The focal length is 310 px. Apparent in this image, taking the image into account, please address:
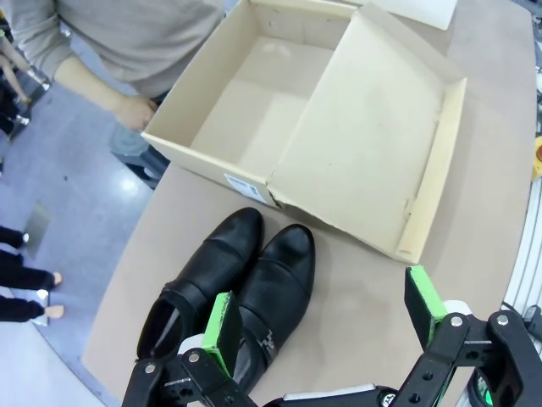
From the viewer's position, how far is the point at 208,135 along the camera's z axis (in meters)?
0.528

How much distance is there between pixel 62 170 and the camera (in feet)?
6.244

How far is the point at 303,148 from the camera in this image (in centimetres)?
36.2

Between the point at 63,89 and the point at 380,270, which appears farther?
the point at 63,89

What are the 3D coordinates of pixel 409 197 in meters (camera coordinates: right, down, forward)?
(0.200, -0.017, 0.423)

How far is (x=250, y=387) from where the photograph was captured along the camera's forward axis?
1.116ft

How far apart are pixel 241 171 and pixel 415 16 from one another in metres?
0.511

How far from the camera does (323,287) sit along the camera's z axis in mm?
424

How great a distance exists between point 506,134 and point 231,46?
52.0 cm

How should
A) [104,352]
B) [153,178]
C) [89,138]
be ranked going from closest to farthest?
1. [104,352]
2. [153,178]
3. [89,138]

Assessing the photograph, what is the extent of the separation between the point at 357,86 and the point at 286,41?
0.258 metres

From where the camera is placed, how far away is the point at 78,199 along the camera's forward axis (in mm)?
1775

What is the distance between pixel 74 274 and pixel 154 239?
1587mm

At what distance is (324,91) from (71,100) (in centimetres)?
263.2

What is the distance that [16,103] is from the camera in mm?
2359

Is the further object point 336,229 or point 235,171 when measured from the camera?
point 336,229

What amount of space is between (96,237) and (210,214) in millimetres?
1526

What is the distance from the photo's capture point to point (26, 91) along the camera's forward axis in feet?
8.159

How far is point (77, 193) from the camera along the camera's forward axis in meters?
1.793

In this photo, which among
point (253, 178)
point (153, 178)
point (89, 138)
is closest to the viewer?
point (253, 178)

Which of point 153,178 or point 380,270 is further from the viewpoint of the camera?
point 153,178

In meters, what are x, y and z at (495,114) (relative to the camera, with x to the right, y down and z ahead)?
(0.399, -0.168, 0.432)

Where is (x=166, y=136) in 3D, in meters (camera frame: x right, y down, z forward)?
(-0.172, -0.116, 0.465)
